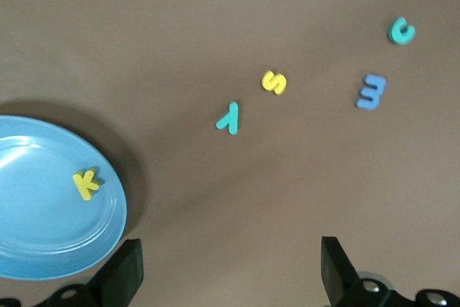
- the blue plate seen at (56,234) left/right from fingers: 21.6 cm left
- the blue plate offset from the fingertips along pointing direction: 17.6 cm
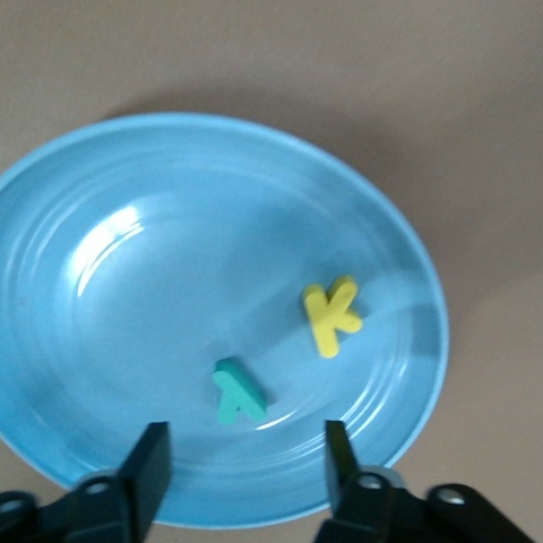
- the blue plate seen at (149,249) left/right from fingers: 3.9 cm left
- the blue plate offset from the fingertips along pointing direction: 1.5 cm
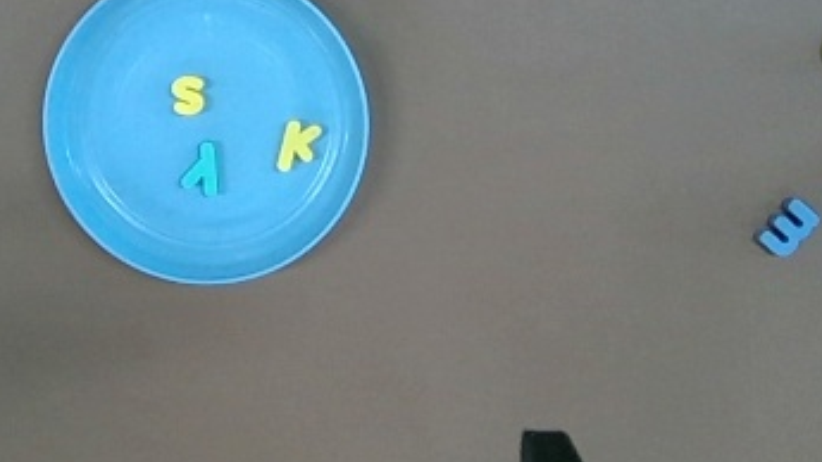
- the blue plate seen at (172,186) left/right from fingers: 7.7 cm left
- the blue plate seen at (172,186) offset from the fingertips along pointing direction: 42.0 cm
